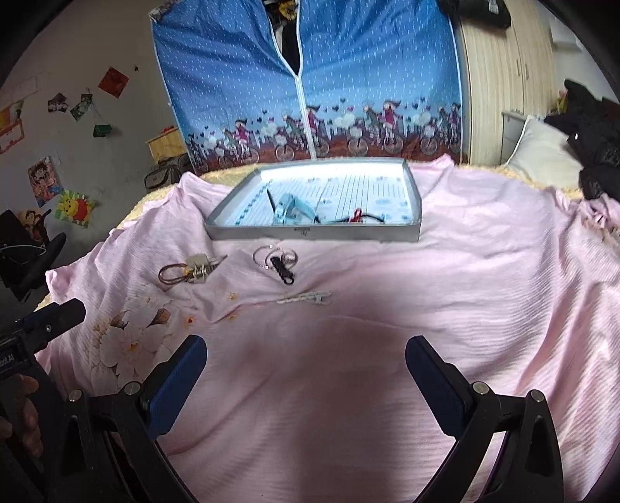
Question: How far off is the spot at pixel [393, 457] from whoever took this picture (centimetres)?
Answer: I'd say 11.3 centimetres.

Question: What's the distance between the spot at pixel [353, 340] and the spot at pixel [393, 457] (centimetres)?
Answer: About 10.4 centimetres apart.

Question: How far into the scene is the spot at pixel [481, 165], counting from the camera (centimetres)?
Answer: Roughly 93.0 centimetres from the viewpoint.

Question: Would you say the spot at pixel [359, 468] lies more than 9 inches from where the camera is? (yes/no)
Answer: No

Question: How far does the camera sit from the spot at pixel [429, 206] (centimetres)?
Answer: Roughly 34.1 centimetres.

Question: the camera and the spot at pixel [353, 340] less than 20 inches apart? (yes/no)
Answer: Yes

